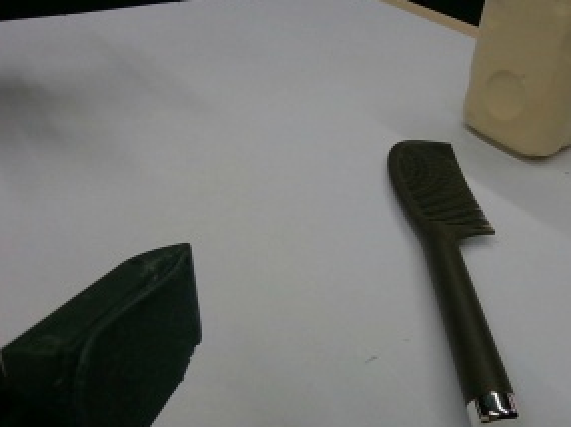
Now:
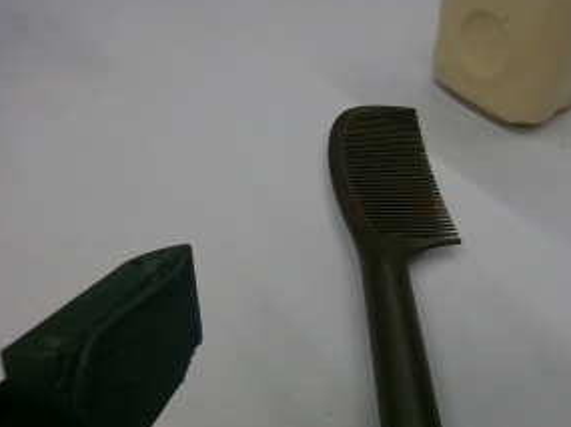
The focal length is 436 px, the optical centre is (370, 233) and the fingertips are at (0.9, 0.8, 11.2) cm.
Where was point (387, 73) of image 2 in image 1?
[426, 119]
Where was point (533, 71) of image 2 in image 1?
[543, 114]
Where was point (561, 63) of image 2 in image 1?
[564, 109]
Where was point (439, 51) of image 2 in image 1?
[469, 102]
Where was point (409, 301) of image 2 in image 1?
[463, 268]
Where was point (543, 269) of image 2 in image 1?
[559, 255]
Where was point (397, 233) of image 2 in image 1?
[448, 223]
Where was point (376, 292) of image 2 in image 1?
[437, 258]
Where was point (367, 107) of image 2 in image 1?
[414, 141]
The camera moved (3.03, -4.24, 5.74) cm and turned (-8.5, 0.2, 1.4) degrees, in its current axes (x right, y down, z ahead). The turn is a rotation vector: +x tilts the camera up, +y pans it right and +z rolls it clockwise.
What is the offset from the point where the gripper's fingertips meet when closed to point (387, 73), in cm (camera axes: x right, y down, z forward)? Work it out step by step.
Same point in image 1: (426, 119)
Lens distortion: small
With the camera's turn undone = (426, 119) rotated by (8.5, -0.2, -1.4) degrees = (424, 45)
Shift in x = 424 - 387 = 37 px
Pixels from centre = 424 - 370 = 54 px
Depth = (focal length * move right - pixels from centre * move ahead) / shift = (436 * 3.03 - 54 * 5.74) / 37 = (1321.08 - 309.96) / 37 = 1011.12 / 37 = 27.3 cm
Right of the camera = (x - centre x) * depth / focal length = (387 - 370) * 27.3 / 436 = 1.1 cm
Down from the camera = (y - centre y) * depth / focal length = (73 - 233) * 27.3 / 436 = -10.0 cm
Offset = (right, down, depth) - fingertips = (1.1, -10.0, 27.3) - (0.9, 0.8, 11.2) = (0.2, -10.8, 16.1) cm
If I closed now, would that point be between the fingertips? no
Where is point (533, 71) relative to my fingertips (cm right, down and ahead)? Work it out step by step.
Same point in image 1: (543, 114)
Lens distortion: small
With the camera's turn undone = (543, 114) rotated by (8.5, -0.2, -1.4) degrees = (547, 37)
Shift in y = 37 - 71 = -34 px
Pixels from centre = 37 - 233 = -196 px
Depth = (focal length * move down - pixels from centre * move ahead) / shift = (436 * (-4.24) - (-196) * 5.74) / (-34) = (-1848.64 - (-1125.04)) / (-34) = -723.6 / (-34) = 21.3 cm
Right of the camera = (x - centre x) * depth / focal length = (533 - 370) * 21.3 / 436 = 8.0 cm
Down from the camera = (y - centre y) * depth / focal length = (71 - 233) * 21.3 / 436 = -7.9 cm
Offset = (right, down, depth) - fingertips = (8.0, -7.9, 21.3) - (0.9, 0.8, 11.2) = (7.1, -8.7, 10.1) cm
If I closed now, would that point be between the fingertips? no
